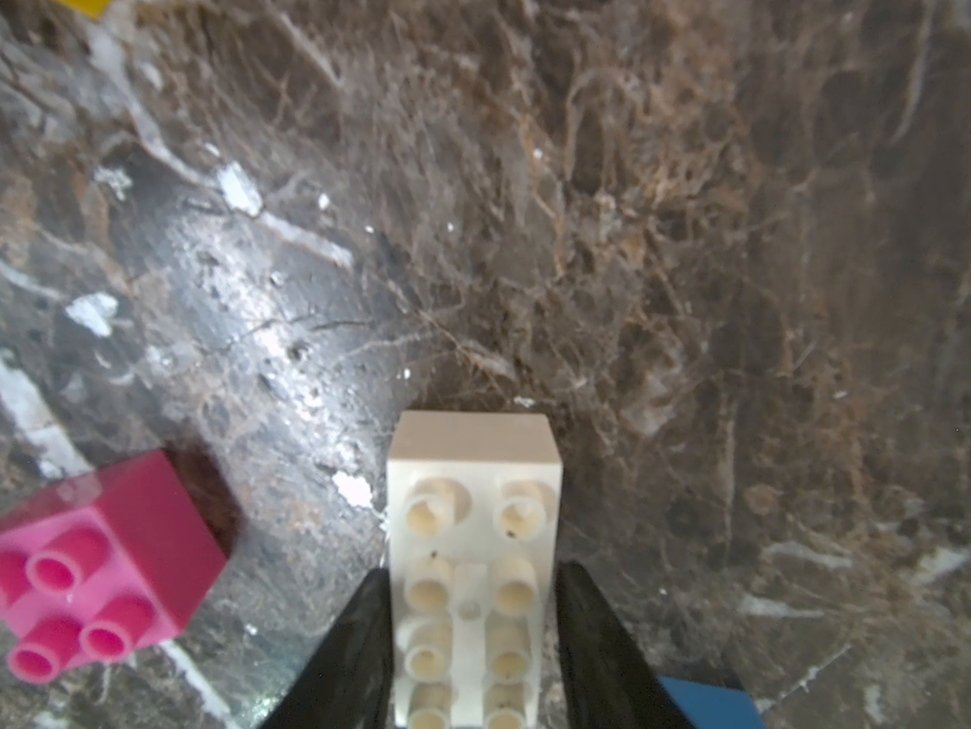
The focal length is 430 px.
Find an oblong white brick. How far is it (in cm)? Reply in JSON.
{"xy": [474, 496], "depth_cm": 7.8}
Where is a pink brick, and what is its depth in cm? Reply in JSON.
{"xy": [85, 565], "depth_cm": 7.8}
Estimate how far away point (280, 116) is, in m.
0.077
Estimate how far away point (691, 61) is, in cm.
7.5
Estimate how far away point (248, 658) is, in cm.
11.4
